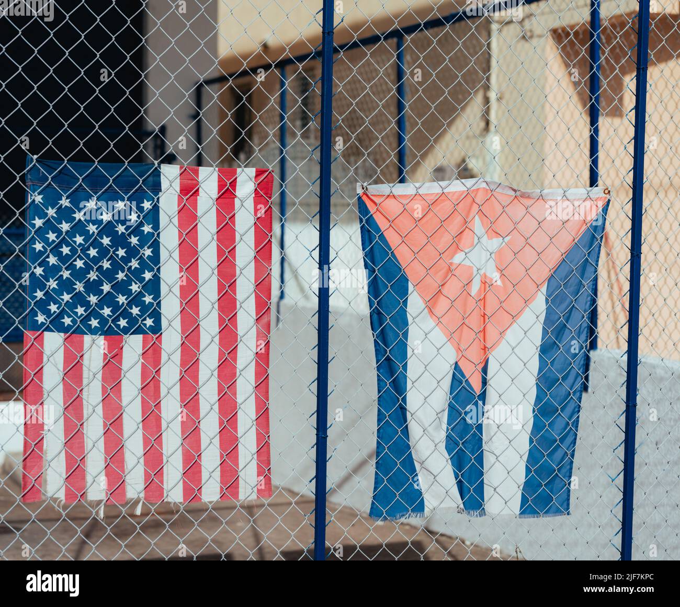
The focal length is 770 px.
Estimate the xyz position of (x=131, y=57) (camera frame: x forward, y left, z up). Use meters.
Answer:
(9.98, 2.70, 3.19)

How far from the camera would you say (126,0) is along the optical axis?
9.51 metres

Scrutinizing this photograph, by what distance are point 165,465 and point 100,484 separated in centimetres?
23

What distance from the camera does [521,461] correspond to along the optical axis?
3.22m

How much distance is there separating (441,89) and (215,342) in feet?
16.8

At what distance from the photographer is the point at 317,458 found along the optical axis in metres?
2.77

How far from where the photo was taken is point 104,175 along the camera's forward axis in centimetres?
269

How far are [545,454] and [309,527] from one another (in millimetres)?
2914

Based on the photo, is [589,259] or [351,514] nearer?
[589,259]

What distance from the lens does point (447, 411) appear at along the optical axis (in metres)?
3.18

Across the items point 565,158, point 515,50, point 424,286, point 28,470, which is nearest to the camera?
point 28,470

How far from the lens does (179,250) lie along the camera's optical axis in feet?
9.16

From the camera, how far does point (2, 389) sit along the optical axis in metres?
8.34

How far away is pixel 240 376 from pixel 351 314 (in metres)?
3.44

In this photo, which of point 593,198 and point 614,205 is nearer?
point 593,198

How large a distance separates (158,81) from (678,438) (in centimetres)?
810

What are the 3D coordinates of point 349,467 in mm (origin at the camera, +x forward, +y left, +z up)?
(6312, -79, -1343)

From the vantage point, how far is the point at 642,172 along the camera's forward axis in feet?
10.2

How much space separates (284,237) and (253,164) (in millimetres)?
1702

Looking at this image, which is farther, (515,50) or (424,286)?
(515,50)

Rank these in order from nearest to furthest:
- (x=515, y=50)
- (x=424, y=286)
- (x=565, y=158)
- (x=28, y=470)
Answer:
(x=28, y=470)
(x=424, y=286)
(x=565, y=158)
(x=515, y=50)

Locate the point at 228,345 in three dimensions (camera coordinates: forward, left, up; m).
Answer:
(2.87, 0.42, -0.16)

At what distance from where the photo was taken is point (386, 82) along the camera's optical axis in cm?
740
